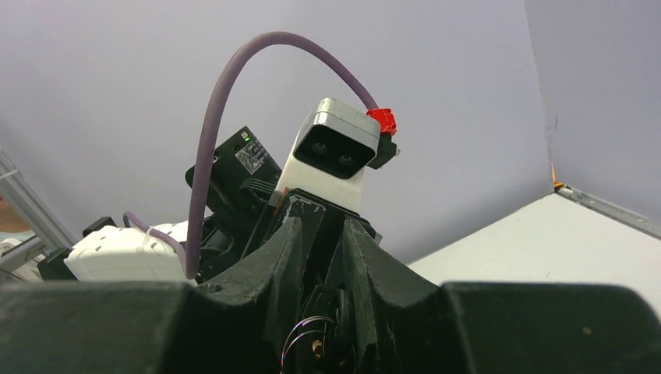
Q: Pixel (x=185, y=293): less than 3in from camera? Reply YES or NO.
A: YES.
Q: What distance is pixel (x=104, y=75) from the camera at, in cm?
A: 56.1cm.
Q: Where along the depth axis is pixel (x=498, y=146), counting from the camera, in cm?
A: 80.3cm.
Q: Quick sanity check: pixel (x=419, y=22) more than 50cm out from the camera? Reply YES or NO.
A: YES.
